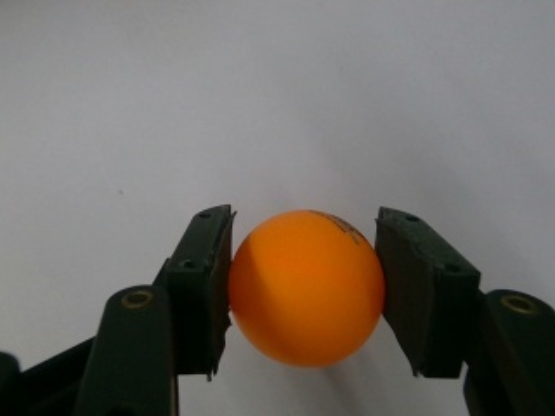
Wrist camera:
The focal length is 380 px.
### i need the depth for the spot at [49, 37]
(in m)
0.193m

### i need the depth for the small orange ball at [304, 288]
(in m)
0.075m

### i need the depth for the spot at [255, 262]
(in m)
0.082m

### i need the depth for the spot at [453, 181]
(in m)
0.159m

